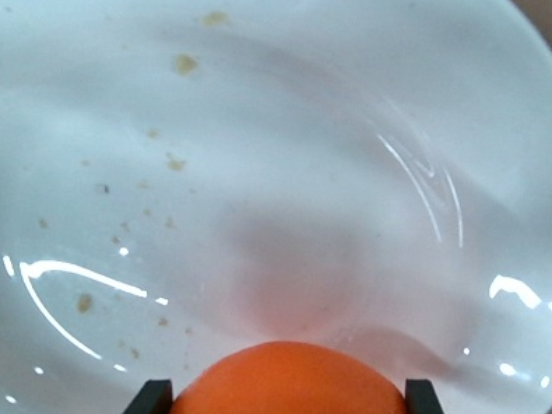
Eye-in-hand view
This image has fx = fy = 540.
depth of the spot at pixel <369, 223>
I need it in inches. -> 6.4 inches.
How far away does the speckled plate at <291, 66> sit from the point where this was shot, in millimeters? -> 138 millimeters.
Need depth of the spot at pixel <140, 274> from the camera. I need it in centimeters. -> 17.7 centimeters.
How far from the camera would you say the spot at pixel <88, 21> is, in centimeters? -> 13.2 centimeters.
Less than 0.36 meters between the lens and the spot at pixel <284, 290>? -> Yes.
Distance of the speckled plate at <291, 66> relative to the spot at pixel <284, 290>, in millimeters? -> 75 millimeters.
